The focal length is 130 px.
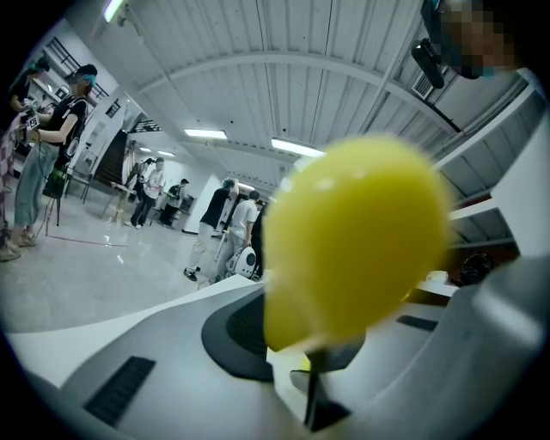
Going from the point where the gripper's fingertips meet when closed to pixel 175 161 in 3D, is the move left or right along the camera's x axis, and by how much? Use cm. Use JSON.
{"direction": "left", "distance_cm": 410.9}

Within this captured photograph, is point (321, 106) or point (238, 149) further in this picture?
point (238, 149)

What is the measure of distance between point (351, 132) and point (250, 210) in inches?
79.93

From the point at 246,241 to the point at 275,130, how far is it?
84.83 inches

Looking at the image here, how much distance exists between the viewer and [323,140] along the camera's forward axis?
2.07 metres

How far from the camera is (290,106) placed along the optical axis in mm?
1647

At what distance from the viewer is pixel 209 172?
4.29 metres

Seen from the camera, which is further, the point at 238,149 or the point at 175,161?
the point at 175,161

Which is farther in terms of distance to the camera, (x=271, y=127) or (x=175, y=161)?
(x=175, y=161)

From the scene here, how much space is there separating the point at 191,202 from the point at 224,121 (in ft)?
9.85

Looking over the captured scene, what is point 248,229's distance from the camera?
1.96m

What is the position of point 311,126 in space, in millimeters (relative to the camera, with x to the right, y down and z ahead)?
(590, -1546, 1895)

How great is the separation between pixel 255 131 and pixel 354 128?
189.5 centimetres

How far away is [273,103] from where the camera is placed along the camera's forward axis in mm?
1680

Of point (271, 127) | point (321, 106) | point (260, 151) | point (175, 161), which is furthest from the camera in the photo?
point (175, 161)

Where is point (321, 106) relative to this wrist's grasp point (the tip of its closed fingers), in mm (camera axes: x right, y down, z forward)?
(640, -1661, 1355)

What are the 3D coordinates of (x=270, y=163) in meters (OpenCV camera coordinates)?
(-0.179, -1.543, 3.520)

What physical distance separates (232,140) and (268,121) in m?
1.33

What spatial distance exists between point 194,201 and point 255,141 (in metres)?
3.01

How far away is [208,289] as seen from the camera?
35.6 cm

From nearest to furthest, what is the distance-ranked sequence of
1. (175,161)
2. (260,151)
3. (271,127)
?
(271,127)
(260,151)
(175,161)

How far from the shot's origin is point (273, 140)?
6.652 ft

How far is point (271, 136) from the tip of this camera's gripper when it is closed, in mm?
2918

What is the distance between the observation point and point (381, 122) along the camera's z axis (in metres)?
1.26

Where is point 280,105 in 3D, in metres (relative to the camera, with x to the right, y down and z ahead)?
(0.063, -1.794, 1.681)

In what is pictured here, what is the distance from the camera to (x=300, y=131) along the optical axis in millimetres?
2071
